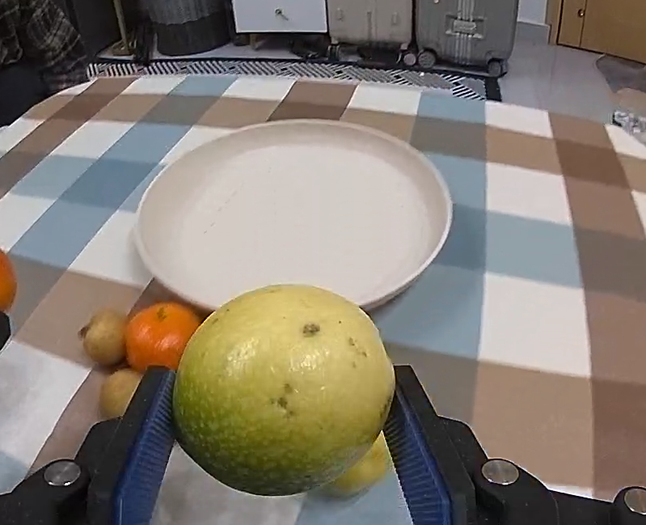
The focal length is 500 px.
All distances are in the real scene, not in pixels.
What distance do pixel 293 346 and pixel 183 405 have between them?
29 millimetres

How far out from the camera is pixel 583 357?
0.867 ft

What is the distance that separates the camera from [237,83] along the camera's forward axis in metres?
0.543

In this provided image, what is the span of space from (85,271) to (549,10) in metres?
2.371

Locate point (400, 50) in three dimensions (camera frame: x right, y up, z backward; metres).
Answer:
(0.311, 0.812, -1.780)

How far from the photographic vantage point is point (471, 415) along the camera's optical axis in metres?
0.243

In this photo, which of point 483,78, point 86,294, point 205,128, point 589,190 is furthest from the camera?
point 483,78

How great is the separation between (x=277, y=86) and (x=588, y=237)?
0.362m

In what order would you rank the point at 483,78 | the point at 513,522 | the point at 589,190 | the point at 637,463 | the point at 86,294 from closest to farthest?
1. the point at 513,522
2. the point at 637,463
3. the point at 86,294
4. the point at 589,190
5. the point at 483,78

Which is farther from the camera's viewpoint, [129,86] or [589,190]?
[129,86]

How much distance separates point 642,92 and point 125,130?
81.56 inches

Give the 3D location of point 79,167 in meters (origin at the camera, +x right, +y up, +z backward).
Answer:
(-0.231, 0.091, -0.428)

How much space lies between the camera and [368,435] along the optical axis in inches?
4.06

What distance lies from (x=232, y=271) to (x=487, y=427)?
0.602 feet

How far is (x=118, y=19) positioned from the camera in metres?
2.023

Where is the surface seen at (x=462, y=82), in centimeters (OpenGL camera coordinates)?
(51.8, 65.0, -167.7)

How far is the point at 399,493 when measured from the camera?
0.701ft

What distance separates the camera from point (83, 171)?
0.423 metres

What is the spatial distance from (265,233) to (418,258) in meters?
0.107

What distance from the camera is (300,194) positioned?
37.3cm

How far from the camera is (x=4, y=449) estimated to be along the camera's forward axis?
0.728 ft

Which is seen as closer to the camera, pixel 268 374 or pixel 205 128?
pixel 268 374

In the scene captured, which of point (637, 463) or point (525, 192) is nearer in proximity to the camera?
point (637, 463)
